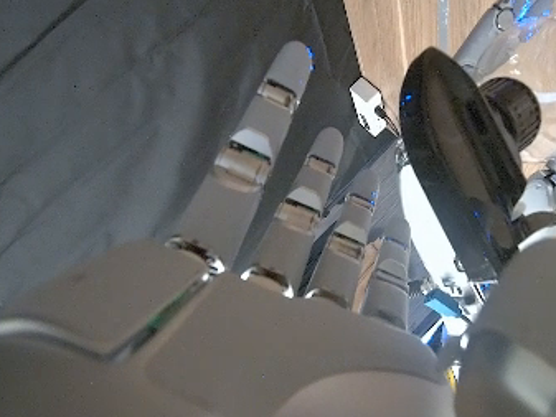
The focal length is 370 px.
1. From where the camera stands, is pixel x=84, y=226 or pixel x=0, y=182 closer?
pixel x=0, y=182
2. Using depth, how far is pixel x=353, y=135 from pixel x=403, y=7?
approximately 16.8 inches
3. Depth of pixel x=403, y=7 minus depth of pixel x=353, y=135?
approximately -16.0 inches
